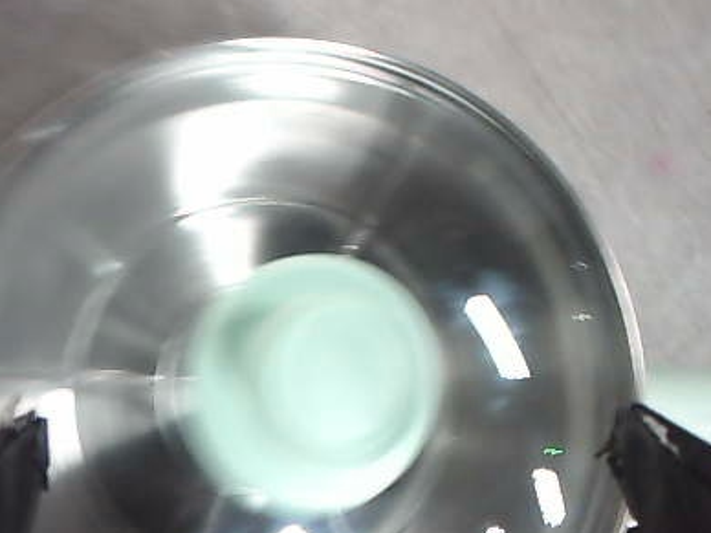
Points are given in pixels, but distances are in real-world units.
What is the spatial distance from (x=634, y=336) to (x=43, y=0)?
0.26 metres

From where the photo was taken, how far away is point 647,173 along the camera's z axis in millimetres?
370

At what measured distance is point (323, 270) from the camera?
0.516ft

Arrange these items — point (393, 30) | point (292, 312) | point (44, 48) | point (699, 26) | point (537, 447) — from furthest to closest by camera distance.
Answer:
point (699, 26), point (393, 30), point (44, 48), point (537, 447), point (292, 312)

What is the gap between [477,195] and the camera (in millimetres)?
208

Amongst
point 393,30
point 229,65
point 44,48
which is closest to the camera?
point 229,65

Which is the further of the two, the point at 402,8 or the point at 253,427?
the point at 402,8

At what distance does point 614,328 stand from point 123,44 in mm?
228

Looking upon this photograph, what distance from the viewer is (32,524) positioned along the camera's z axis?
0.12 metres

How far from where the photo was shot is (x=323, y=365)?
5.50 inches

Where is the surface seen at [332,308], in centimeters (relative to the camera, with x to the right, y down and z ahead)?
(-0.4, 0.7, 14.1)

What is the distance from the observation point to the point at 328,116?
7.93 inches

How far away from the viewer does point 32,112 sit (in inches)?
12.50

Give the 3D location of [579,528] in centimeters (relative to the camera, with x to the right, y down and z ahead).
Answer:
(5.0, 5.9, 19.1)

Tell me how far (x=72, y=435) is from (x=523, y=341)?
11.1 cm

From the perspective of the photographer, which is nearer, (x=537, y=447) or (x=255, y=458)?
(x=255, y=458)

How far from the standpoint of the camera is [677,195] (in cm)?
37.1

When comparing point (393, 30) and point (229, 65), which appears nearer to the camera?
point (229, 65)

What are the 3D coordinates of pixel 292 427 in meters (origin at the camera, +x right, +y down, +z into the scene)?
(-0.011, 0.027, 0.140)

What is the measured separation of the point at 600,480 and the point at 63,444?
12.3cm

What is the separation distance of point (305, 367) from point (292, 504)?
0.04 metres

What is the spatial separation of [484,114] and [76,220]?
0.10m

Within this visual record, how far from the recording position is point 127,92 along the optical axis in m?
0.18
